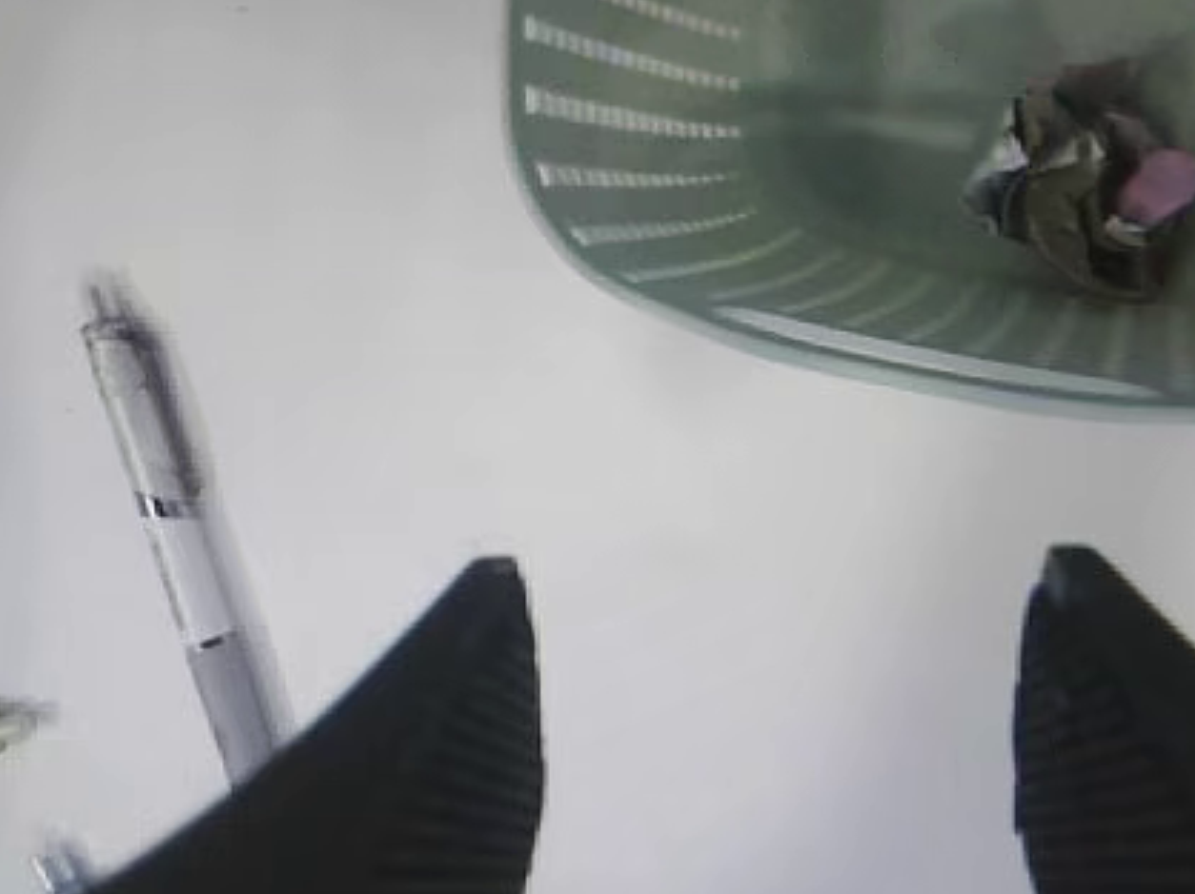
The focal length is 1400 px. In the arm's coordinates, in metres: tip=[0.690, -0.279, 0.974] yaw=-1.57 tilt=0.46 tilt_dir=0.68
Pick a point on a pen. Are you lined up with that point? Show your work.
Pen: pixel (124, 349)
Going straight down, the gripper lands at: (1006, 360)
Gap right in the image ≈ -0.216 m
Gap up in the image ≈ -0.004 m
Image right, in the arm's axes = (cos(yaw), sin(yaw)) = (cos(-1.57), sin(-1.57)) = (0.001, -1.000)
Image up, in the arm's axes = (-sin(yaw), cos(yaw)) = (1.000, 0.001)
Move = gap right × image right + gap up × image up = -0.216 × (0.001, -1.000) + (-0.004) × (1.000, 0.001) = (-0.004, 0.216) m
Target = tip + move = (0.690, -0.279) + (-0.004, 0.216) = (0.686, -0.063) m
Distance to move = √((-0.004)² + 0.216²) = 0.216 m
Lined up (within 0.02 m)? 0.216 ≥ 0.02, so no
